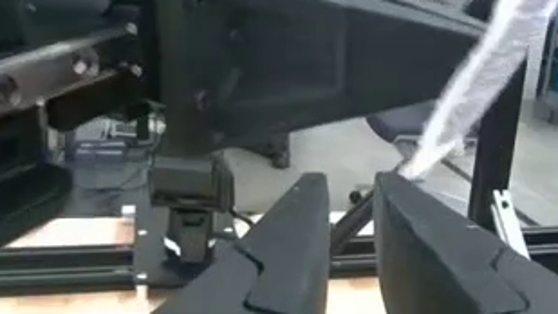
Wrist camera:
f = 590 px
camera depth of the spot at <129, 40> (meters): 0.142
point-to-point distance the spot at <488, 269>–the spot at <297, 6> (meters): 0.084
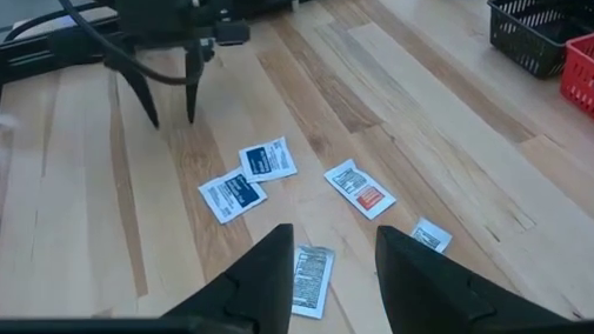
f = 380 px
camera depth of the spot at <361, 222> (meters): 0.323
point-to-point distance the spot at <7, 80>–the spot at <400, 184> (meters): 0.524
